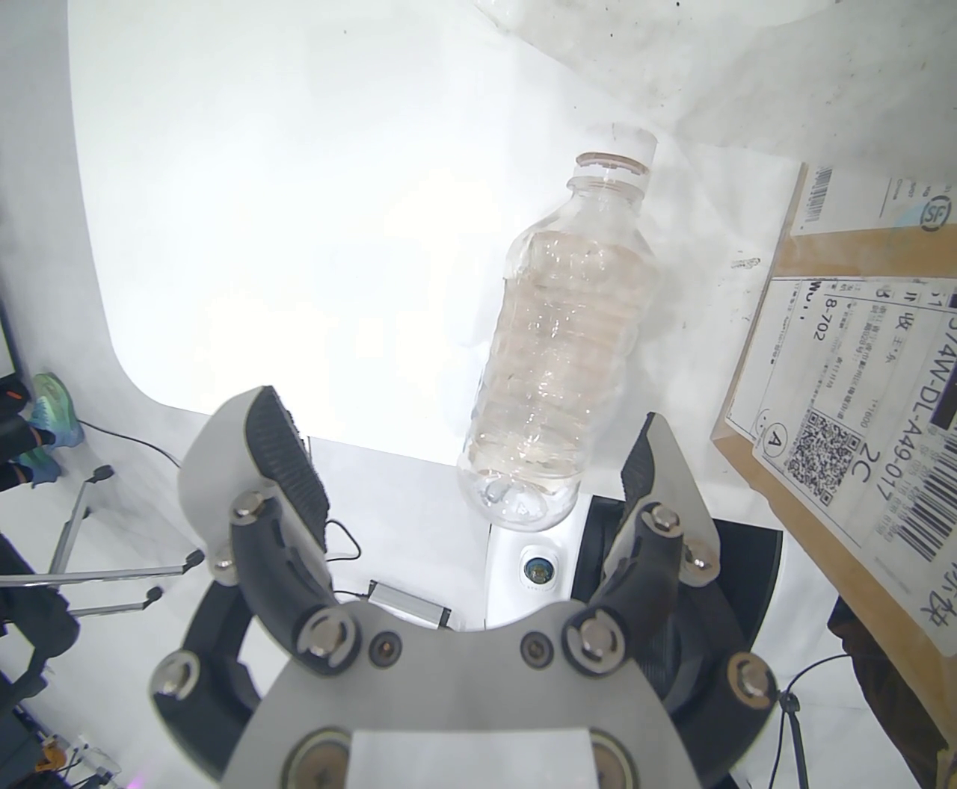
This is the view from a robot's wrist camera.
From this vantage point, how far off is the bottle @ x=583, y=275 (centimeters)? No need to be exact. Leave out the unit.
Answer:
14
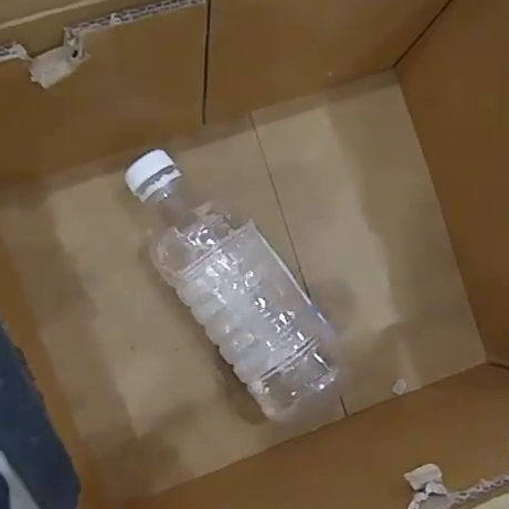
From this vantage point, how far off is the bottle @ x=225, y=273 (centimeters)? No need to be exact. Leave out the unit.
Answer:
31
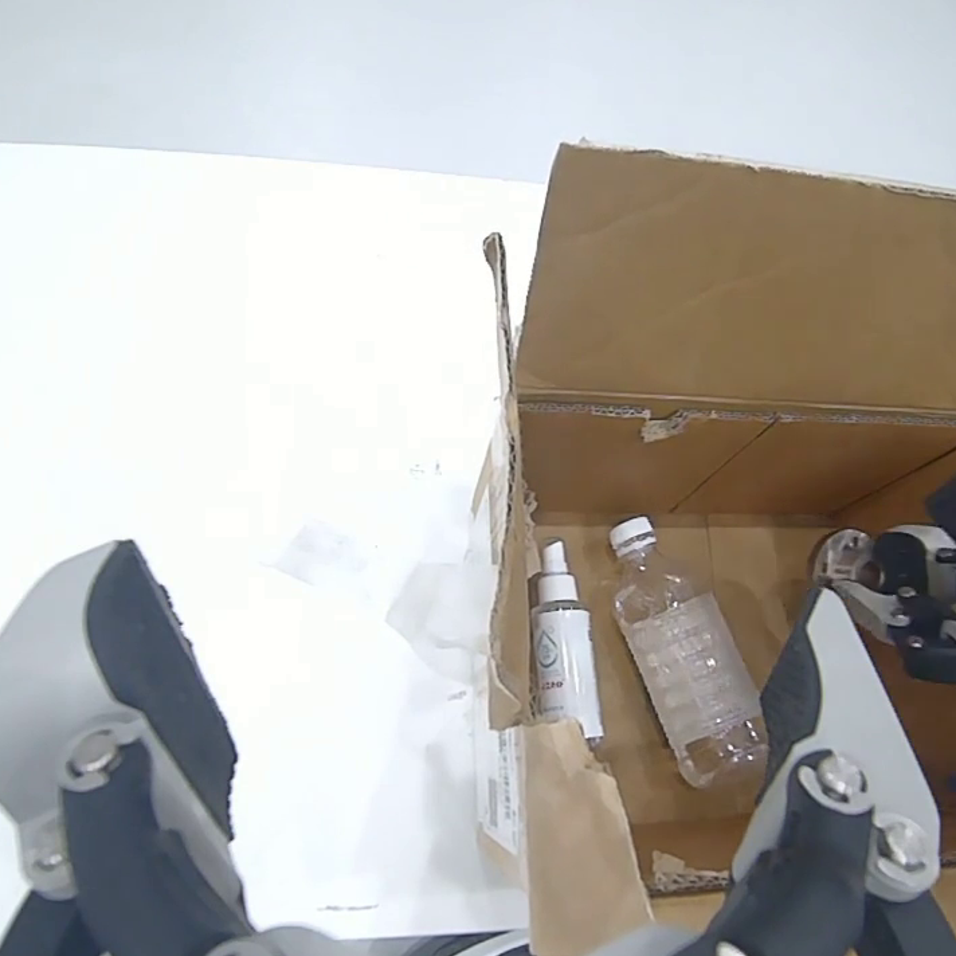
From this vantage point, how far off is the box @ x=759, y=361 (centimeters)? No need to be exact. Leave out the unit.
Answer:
32
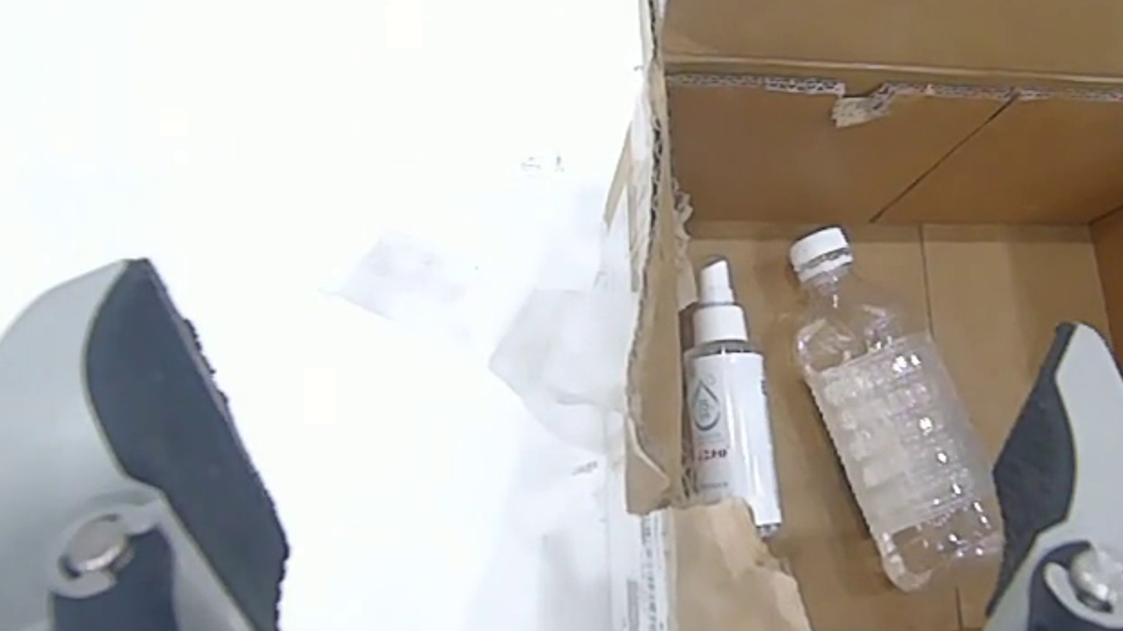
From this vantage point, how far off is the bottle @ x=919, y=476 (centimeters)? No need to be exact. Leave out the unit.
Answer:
41
